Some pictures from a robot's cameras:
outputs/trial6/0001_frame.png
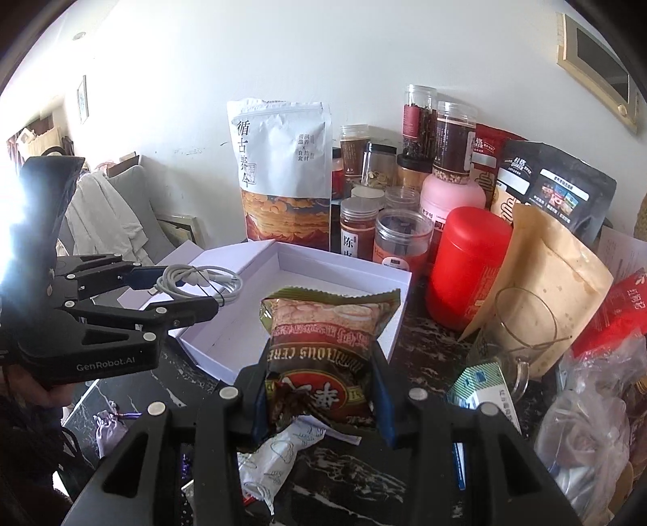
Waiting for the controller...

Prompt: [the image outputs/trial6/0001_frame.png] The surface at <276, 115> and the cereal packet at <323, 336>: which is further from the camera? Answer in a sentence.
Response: Of the surface at <276, 115> and the cereal packet at <323, 336>, the more distant from the viewpoint is the surface at <276, 115>.

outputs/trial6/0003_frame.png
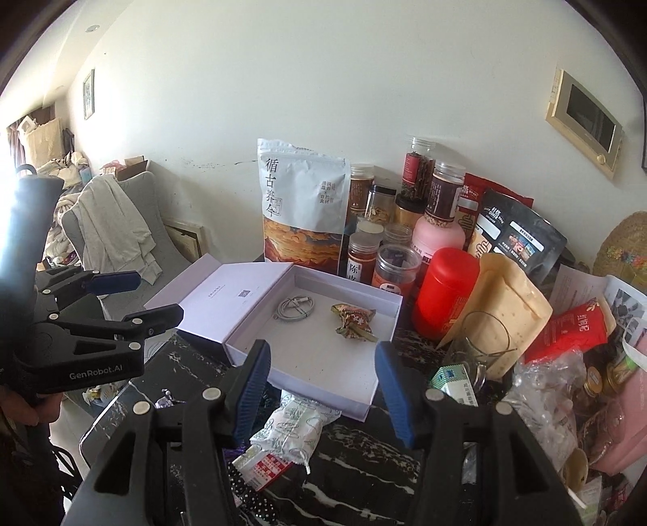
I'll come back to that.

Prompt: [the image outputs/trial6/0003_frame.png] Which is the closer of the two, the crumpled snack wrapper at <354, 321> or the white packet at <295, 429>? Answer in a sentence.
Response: Comparing how far the crumpled snack wrapper at <354, 321> and the white packet at <295, 429> are from the camera, the nearer is the white packet.

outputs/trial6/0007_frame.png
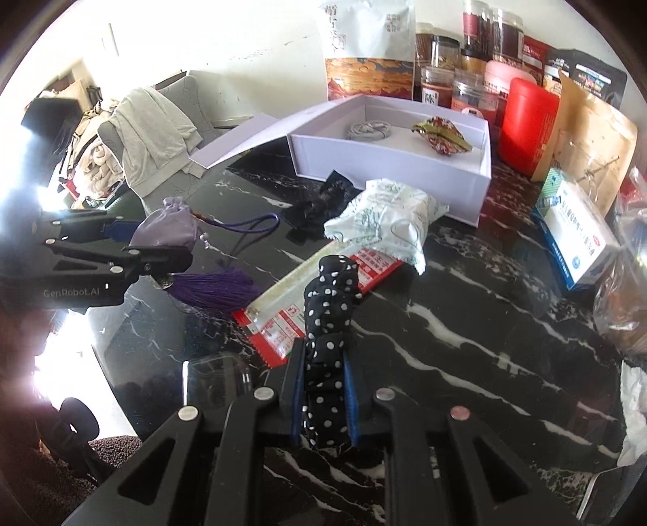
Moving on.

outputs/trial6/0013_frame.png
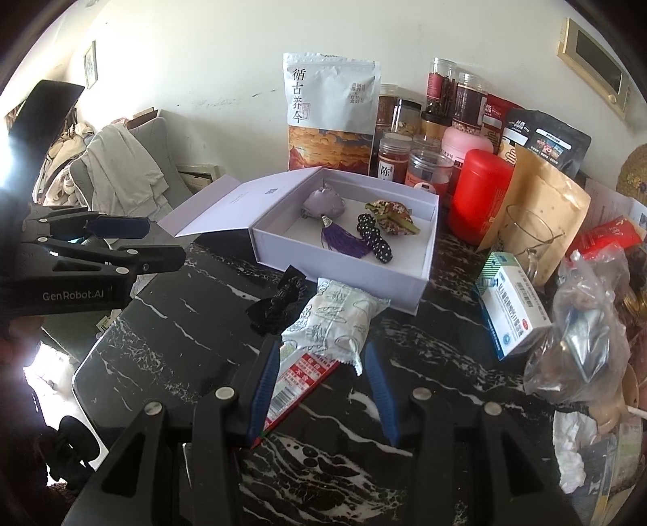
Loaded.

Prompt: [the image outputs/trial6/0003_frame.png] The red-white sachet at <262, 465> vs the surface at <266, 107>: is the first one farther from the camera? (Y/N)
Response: N

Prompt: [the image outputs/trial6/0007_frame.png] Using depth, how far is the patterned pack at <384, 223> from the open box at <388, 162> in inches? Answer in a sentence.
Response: Taking depth into account, the patterned pack at <384, 223> and the open box at <388, 162> are 3.7 in apart.

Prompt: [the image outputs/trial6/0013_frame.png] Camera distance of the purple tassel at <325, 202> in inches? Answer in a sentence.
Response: Relative to the camera, the purple tassel at <325, 202> sits at a depth of 14.9 in.

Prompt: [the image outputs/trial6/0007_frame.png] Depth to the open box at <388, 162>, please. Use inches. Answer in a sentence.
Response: From the lens, the open box at <388, 162> is about 8.8 in away.

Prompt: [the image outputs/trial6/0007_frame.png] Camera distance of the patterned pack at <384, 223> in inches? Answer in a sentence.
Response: The patterned pack at <384, 223> lies at roughly 6.8 in from the camera.

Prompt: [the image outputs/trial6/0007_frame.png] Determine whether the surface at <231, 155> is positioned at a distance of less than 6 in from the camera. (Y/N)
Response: N

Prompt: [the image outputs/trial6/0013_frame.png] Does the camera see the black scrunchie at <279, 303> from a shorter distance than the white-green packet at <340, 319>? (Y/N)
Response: N

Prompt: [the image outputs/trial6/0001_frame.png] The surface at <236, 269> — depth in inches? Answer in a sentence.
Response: The surface at <236, 269> lies at roughly 13.8 in from the camera.

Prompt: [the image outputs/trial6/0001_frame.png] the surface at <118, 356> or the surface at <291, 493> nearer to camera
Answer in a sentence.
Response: Of the surface at <291, 493> and the surface at <118, 356>, the one nearer the lens is the surface at <118, 356>.

